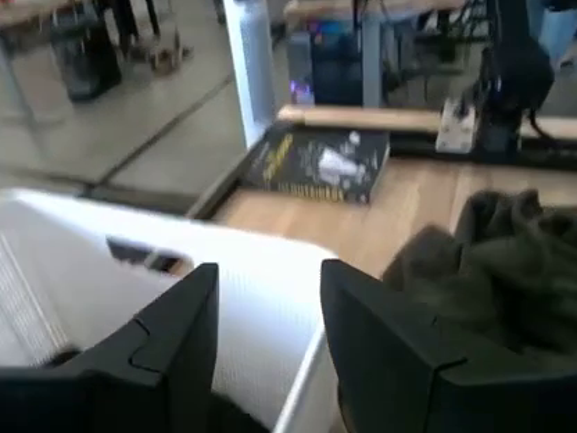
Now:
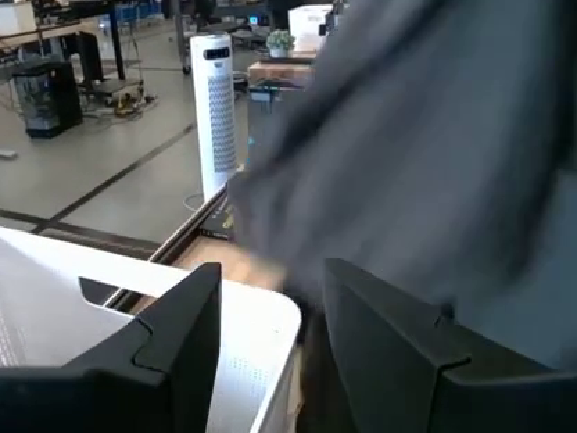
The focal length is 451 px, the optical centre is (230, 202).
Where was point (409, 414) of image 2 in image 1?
on the gripper
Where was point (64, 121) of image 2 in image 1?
[104, 82]
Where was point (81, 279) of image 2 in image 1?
[109, 242]
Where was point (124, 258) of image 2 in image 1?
[149, 218]
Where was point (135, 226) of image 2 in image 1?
[181, 182]
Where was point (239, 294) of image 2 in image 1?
[273, 251]
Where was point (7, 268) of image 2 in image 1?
[37, 234]
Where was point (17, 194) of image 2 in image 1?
[65, 159]
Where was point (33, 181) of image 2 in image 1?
[80, 144]
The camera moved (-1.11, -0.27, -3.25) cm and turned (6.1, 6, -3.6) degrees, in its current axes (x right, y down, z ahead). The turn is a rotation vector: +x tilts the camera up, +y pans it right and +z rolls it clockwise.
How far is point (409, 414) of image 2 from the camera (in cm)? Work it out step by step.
In image 1: it moves with the camera, so can't triangulate
Depth: about 6.7 cm
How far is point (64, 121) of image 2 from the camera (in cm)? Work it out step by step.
In image 1: (104, 82)
Lens distortion: small
Corrected for the turn = (104, 82) rotated by (-6.1, -6, 3.6) degrees = (62, 120)
Parallax in x = 62 - 64 = -2 px, too small to triangulate
Depth: about 386.6 cm
